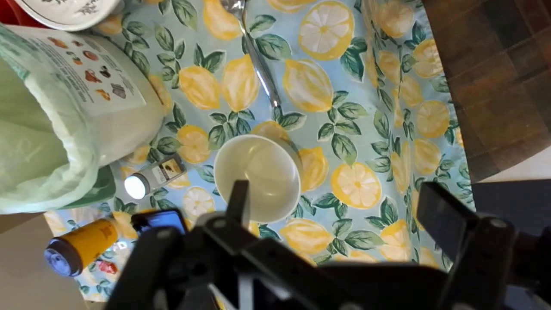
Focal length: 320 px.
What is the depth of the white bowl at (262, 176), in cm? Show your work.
Actual size ≈ 14.2 cm
Edges: (220, 149), (296, 204)
Size in the image = √((296 − 220)² + (204 − 149)²) = 94 px
Distance = focal length × actual size / size in the image = 320 × 14.2 / 94 = 48.3 cm
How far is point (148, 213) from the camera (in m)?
0.68
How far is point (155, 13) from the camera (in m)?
0.52
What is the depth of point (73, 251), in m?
0.63
